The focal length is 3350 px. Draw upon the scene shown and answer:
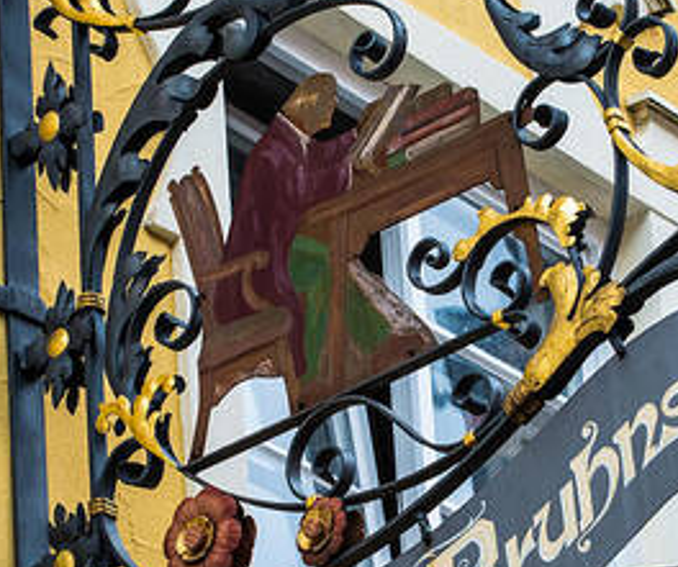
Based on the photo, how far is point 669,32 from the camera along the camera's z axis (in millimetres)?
4889

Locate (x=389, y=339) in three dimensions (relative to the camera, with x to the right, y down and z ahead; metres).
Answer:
(0.07, 0.08, 4.98)

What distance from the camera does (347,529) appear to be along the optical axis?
16.1 ft

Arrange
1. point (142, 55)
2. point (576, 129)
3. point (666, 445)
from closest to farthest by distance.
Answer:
point (666, 445), point (142, 55), point (576, 129)

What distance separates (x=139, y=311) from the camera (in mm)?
5143

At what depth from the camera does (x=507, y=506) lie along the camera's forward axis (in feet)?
15.5

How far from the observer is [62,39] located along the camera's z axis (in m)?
6.04

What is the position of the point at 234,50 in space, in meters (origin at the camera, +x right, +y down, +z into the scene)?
(-0.16, -0.36, 5.25)

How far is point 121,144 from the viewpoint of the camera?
536 centimetres

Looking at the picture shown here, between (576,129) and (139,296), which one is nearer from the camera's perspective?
(139,296)

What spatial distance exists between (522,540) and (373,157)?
72 centimetres

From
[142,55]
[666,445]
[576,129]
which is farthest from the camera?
[576,129]

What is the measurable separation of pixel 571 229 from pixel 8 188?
52.1 inches

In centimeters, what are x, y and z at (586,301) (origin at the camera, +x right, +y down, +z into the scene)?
(35, 3, 474)

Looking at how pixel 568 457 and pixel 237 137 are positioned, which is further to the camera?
pixel 237 137

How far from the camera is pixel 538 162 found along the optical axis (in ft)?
23.9

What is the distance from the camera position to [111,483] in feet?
17.0

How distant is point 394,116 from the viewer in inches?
199

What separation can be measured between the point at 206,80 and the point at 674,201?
2.43m

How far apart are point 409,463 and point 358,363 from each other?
63.2 inches

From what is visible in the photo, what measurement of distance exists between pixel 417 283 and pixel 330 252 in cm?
25

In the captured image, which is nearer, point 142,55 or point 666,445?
point 666,445

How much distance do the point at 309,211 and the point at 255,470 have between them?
1.18 metres
